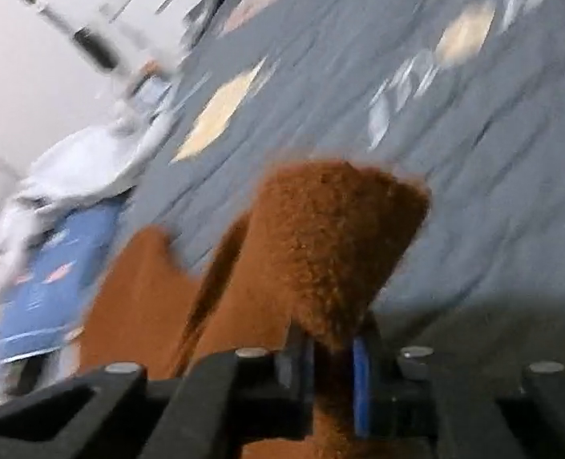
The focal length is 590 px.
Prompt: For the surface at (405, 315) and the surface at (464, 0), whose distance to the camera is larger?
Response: surface at (464, 0)

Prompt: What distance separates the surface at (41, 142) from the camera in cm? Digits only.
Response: 234.4

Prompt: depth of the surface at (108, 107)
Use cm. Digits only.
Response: 217.3

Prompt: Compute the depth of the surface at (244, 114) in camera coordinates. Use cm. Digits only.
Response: 81.8

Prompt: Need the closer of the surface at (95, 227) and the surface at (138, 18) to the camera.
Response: surface at (95, 227)

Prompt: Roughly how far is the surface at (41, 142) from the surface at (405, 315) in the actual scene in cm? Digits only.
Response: 232.2

